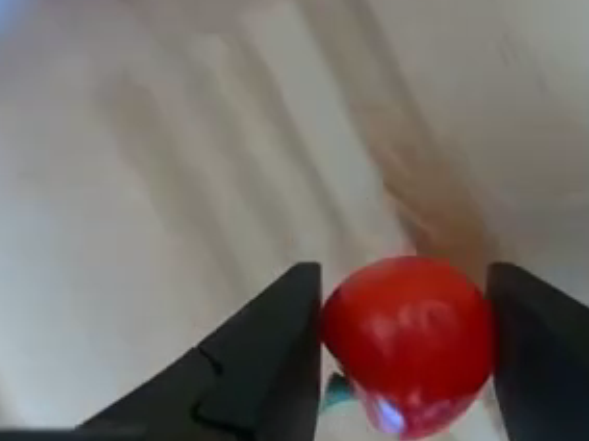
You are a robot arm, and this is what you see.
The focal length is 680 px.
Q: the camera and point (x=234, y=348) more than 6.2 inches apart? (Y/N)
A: N
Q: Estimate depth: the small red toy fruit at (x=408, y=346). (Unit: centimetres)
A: 9.1 centimetres
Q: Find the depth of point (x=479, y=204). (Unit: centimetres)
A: 11.1 centimetres
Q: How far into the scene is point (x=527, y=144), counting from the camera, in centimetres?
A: 10.6 centimetres
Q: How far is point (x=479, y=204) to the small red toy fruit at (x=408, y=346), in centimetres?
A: 3.2 centimetres
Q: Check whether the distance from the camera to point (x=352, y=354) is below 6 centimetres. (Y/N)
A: N
